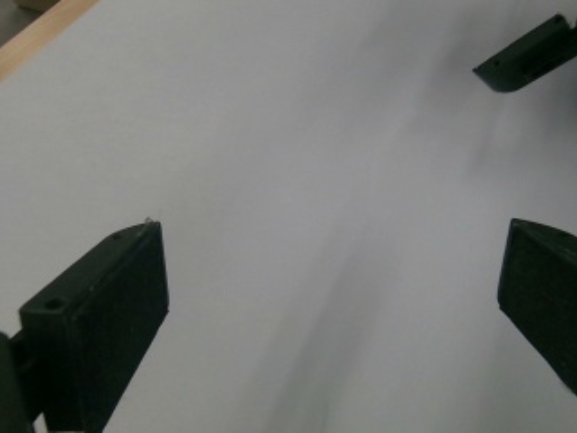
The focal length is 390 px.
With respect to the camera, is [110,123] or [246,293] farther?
[110,123]

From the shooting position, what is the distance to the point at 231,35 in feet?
1.02

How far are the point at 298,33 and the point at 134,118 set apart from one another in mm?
138

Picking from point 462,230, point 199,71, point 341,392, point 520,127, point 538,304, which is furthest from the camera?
point 199,71

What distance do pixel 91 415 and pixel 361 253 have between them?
0.491 feet

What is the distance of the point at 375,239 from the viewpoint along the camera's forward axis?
0.20 metres

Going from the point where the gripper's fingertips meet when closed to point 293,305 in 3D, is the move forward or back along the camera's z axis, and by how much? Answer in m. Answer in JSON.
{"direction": "forward", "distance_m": 0.077}

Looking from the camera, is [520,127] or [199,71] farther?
[199,71]

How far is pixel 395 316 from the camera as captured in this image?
0.590ft

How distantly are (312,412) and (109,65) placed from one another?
0.30 meters

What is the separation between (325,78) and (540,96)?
133 millimetres

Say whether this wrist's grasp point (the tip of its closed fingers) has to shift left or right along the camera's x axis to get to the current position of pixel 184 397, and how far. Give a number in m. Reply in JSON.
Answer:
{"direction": "left", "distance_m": 0.057}

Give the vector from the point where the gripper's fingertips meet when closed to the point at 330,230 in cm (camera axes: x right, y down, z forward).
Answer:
(1.2, 0.0, 9.5)

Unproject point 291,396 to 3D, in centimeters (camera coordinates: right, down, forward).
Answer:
(0.1, 7.8, 17.0)

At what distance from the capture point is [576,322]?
7.4cm

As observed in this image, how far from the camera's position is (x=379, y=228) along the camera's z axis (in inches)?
8.03

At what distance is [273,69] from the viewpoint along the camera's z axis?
0.924 ft

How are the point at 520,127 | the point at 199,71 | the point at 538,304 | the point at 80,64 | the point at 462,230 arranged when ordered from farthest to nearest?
the point at 80,64, the point at 199,71, the point at 520,127, the point at 462,230, the point at 538,304

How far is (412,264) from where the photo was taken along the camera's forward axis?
0.628ft

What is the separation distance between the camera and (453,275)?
0.18 m

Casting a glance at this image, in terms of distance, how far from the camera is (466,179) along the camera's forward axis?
0.692 ft

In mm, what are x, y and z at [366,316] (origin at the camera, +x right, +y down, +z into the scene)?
(37, 47, 182)

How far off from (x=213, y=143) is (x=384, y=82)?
12.0cm

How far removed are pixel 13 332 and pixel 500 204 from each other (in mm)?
263

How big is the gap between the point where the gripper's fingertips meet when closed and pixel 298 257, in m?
0.09

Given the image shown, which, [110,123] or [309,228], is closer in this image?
[309,228]

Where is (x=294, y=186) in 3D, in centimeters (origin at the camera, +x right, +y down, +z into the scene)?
(0.4, -1.7, 22.6)
